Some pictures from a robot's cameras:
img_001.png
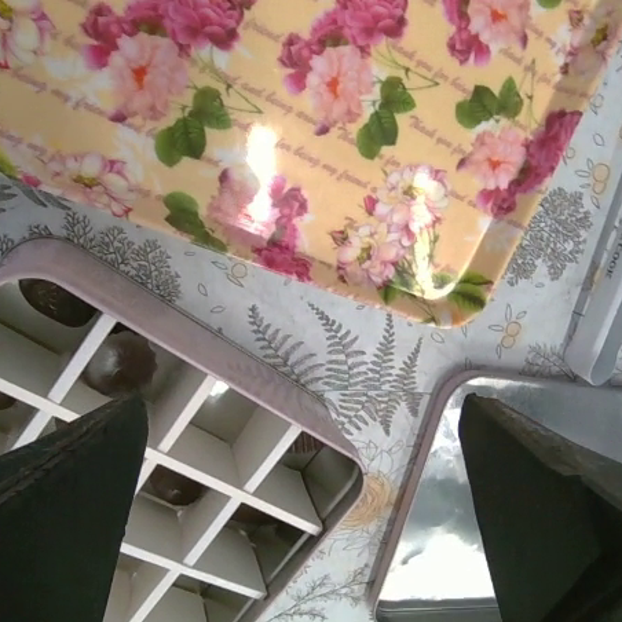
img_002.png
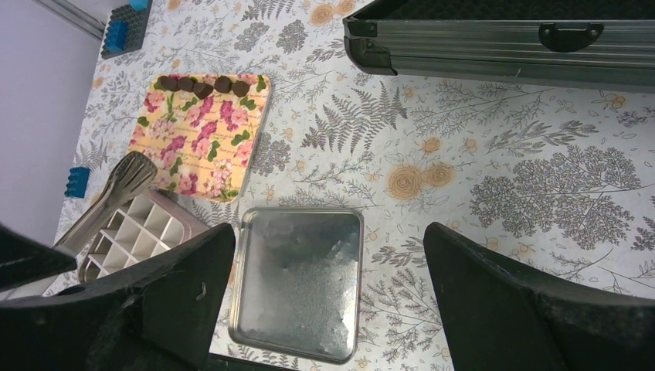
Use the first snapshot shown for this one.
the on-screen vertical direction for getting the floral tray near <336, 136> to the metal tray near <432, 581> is down
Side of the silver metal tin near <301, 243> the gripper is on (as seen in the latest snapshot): right
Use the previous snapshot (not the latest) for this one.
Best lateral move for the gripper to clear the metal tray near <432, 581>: left.
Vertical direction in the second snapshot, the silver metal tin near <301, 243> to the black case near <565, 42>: up.
